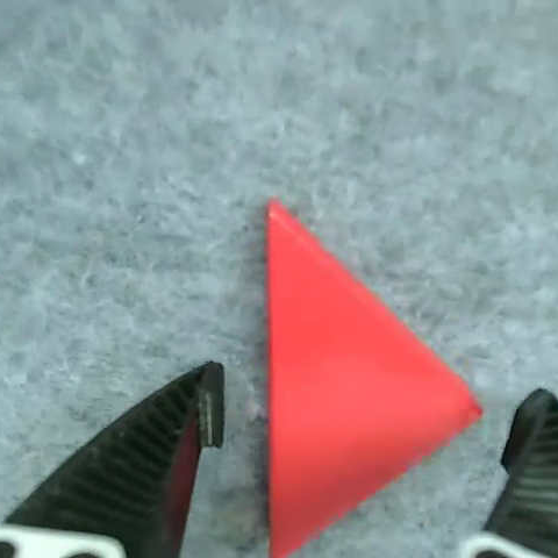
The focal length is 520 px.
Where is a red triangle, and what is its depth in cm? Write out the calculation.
Pixel: (365, 401)
Endpoints: (270, 379), (457, 377)
Apparent span = √((457 − 270)² + (379 − 377)²) = 187 px
True span ≈ 4.0 cm
Depth = focal length × true span / apparent span = 520 × 4.0 / 187 = 11.1 cm
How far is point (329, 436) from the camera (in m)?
0.11
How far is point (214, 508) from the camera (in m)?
0.14
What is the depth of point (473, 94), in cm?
10.0
